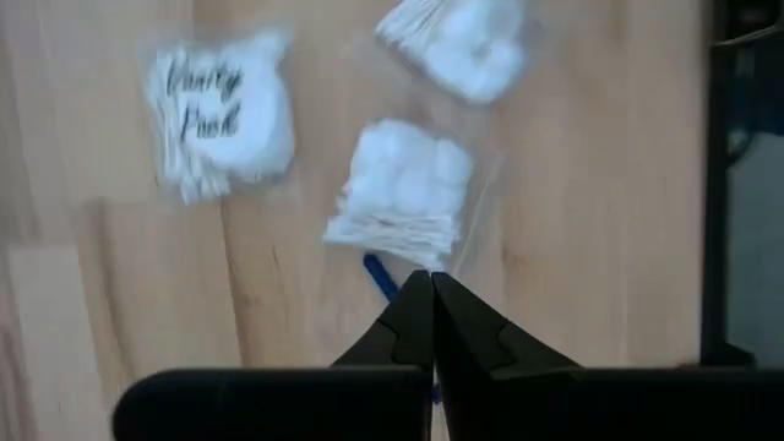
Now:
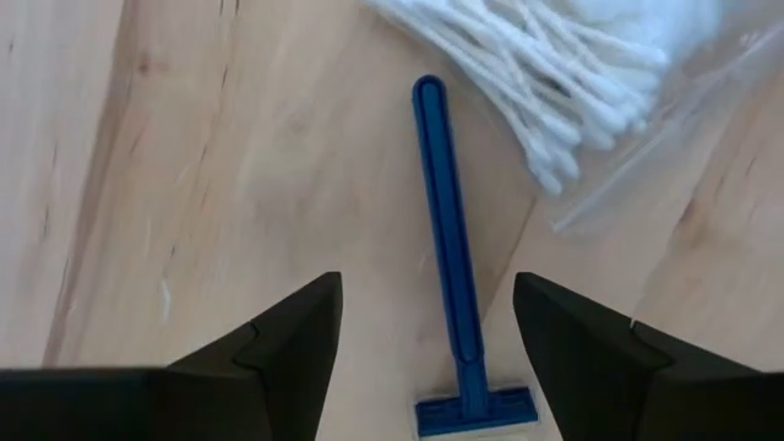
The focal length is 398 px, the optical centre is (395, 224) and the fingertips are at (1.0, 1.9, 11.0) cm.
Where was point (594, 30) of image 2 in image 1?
[418, 216]
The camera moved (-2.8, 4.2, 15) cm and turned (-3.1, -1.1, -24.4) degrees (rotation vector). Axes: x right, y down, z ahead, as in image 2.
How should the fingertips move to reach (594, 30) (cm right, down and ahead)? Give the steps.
In image 1: (418, 216)
Lens distortion: small
With the camera's turn undone = (418, 216) rotated by (3.1, 1.1, 24.4) degrees = (431, 207)
Parallax in y = 207 − 30 = 177 px
Pixels from centre = 207 − 224 = -17 px
Depth = (focal length × move down − pixels from centre × move ahead) ÷ parallax = (398 × 4.2 − (-17) × 15) ÷ 177 = (1671.6 − (-255)) ÷ 177 = 1926.6 ÷ 177 = 10.9 cm
Right of the camera = (x − centre x) × depth ÷ focal length = (594 − 395) × 10.9 ÷ 398 = 5.5 cm
Down from the camera = (y − centre y) × depth ÷ focal length = (30 − 224) × 10.9 ÷ 398 = -5.3 cm
Offset = (right, down, depth) − fingertips = (5.5, -5.3, 10.9) − (1.0, 1.9, 11.0) = (4.5, -7.2, -0.1) cm
If I closed now, would that point be between the fingertips? no
